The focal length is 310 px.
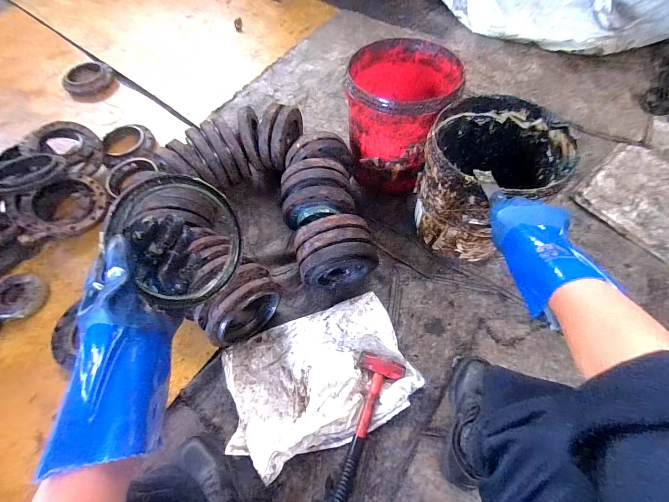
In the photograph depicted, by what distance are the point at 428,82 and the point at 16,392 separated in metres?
1.38

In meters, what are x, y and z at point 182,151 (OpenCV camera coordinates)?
(-0.421, -0.275, 0.856)

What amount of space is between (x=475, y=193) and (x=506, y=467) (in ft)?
1.52

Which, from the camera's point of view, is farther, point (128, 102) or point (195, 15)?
point (195, 15)

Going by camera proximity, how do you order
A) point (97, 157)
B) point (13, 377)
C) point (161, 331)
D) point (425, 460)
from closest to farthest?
point (161, 331), point (425, 460), point (13, 377), point (97, 157)

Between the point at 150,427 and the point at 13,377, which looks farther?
the point at 13,377

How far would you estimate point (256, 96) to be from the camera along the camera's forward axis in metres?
1.22

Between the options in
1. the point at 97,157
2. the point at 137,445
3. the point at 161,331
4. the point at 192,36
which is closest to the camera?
the point at 137,445

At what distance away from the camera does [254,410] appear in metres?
0.69

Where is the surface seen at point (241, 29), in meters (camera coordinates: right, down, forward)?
(-0.443, -1.051, 1.469)

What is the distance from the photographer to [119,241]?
300mm

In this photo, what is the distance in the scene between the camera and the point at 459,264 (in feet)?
2.90

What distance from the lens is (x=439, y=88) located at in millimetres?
896

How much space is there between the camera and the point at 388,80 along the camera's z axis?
0.93 m

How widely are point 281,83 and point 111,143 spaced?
0.67 metres

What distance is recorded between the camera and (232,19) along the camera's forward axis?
1.49 meters

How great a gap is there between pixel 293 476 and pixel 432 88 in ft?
3.49

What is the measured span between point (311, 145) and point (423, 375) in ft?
2.16

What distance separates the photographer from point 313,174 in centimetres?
81.1

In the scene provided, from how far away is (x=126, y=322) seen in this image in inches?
11.67

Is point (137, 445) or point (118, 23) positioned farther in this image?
point (118, 23)

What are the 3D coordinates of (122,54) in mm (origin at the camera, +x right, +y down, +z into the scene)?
(-907, -838, 1323)

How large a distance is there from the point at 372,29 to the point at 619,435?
1658mm
